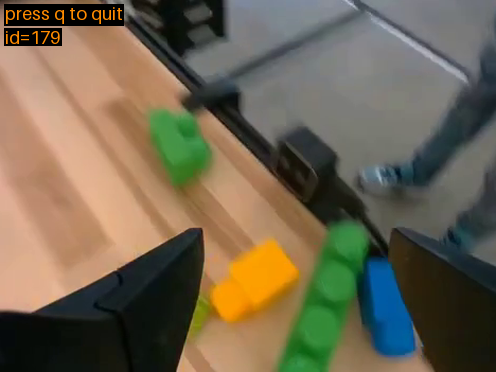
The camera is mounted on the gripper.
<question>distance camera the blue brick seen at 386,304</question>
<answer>22.1 cm</answer>
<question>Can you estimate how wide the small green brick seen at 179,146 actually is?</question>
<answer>4.2 cm</answer>
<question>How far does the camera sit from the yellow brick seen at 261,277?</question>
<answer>22.7 cm</answer>
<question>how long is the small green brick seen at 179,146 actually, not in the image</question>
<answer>6.6 cm</answer>
